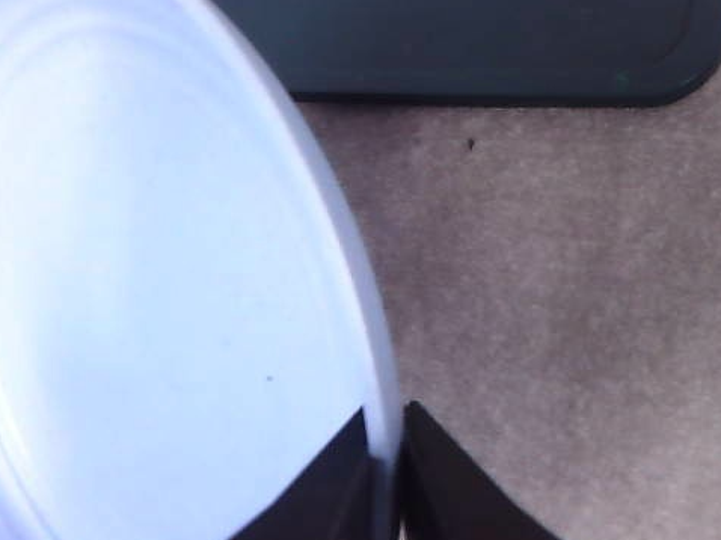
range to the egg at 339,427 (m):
Egg not found
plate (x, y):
121,293
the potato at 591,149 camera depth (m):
Can't see any potato
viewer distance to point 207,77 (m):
0.131
